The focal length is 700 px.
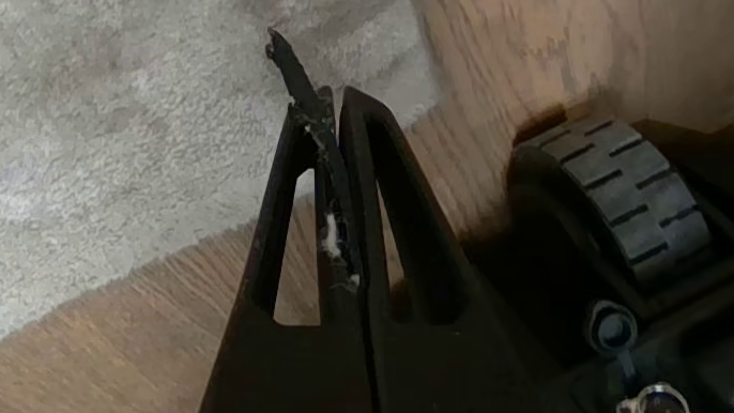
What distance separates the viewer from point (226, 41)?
330mm

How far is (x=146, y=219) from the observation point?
38.9cm

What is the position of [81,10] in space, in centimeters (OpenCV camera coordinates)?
(-12.8, -8.8, 29.1)

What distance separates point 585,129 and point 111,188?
0.290m

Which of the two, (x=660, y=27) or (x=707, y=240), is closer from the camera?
(x=707, y=240)

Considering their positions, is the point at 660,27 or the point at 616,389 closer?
the point at 616,389

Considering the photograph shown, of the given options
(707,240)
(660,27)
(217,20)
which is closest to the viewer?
(217,20)

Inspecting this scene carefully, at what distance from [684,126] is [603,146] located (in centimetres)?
18.4

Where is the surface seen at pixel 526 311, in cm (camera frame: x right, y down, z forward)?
(10.0, 6.6, 47.0)

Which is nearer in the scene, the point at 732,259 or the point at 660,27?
the point at 732,259

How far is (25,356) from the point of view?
0.445 m

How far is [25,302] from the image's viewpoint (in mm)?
397

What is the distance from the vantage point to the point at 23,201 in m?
0.349

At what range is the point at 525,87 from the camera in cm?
47.3

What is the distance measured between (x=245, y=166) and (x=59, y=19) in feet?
0.436

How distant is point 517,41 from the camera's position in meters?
0.441

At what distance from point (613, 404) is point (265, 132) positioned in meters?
0.222

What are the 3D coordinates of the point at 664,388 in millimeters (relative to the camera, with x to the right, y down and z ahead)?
(140, 86, 360)

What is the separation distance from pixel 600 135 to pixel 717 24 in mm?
151

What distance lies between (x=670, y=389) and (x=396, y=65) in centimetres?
21.1

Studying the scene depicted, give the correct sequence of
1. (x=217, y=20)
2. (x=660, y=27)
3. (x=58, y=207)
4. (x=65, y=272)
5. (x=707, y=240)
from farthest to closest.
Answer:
(x=660, y=27) → (x=707, y=240) → (x=65, y=272) → (x=58, y=207) → (x=217, y=20)

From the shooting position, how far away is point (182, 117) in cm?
35.0

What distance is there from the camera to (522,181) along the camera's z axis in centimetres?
48.8
